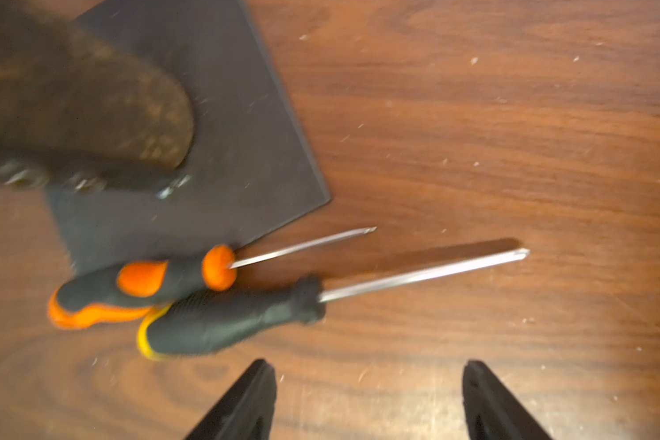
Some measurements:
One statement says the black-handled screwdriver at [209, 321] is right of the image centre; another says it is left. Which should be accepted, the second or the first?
The second

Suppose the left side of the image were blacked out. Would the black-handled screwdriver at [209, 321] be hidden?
Yes

